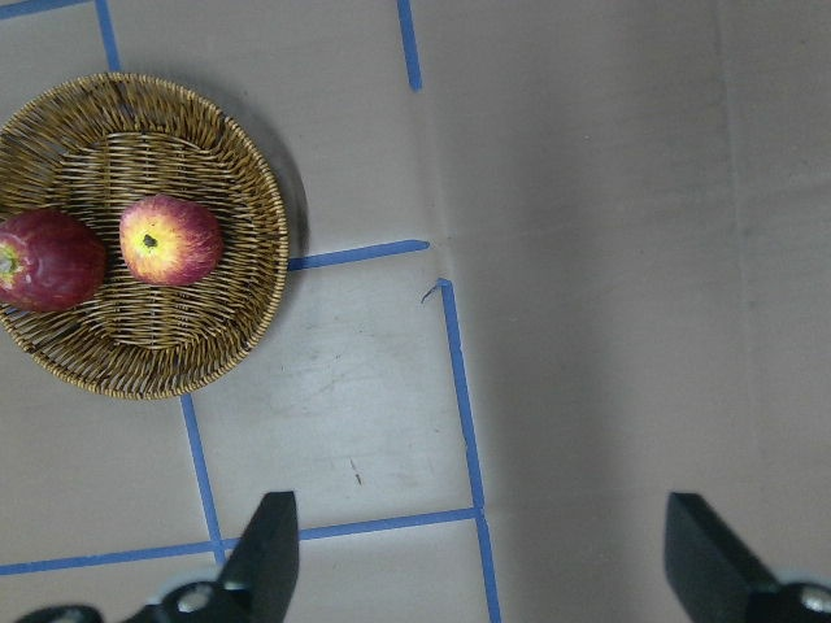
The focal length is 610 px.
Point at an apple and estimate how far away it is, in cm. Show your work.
Location: (169, 234)
Edges: (171, 197), (171, 284)
Span in pixels = 284 - 197 = 87 px
Actual span ≈ 6.5 cm
Depth = focal length · actual span / span in pixels = 610 · 6.5 / 87 = 45.6 cm
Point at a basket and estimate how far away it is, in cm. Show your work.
Location: (105, 142)
Edges: (144, 75), (144, 397)
Span in pixels = 397 - 75 = 322 px
Actual span ≈ 24.8 cm
Depth = focal length · actual span / span in pixels = 610 · 24.8 / 322 = 47.0 cm
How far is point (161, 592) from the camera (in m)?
0.544
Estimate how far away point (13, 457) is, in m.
0.537
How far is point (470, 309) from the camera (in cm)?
49.9
